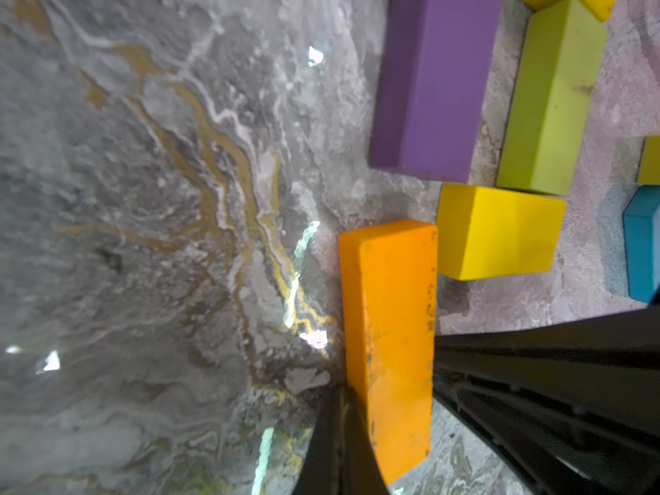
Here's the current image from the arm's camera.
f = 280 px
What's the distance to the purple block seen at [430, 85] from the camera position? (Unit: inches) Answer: ~2.8 in
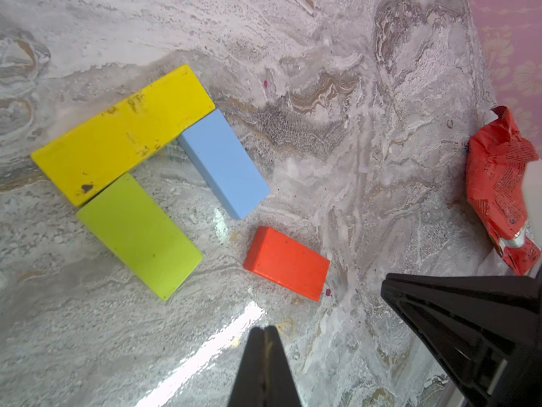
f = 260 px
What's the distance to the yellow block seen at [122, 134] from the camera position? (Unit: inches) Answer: ~5.1 in
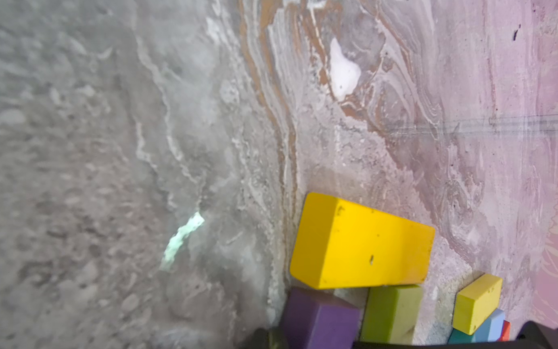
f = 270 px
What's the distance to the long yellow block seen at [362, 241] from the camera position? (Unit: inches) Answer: ~4.1 in
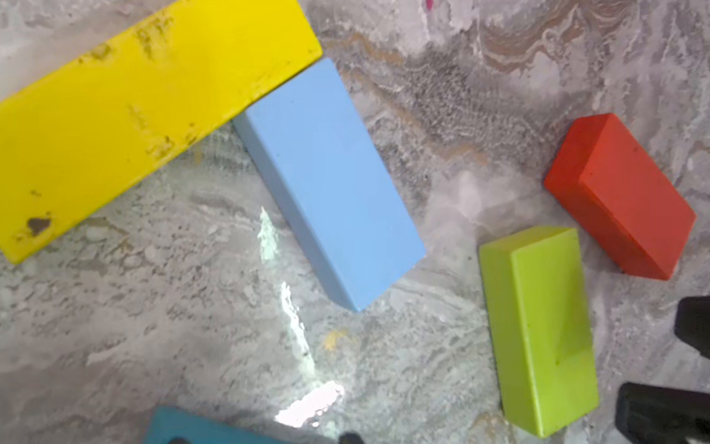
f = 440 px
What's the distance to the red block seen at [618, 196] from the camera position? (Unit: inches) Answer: ~7.1 in
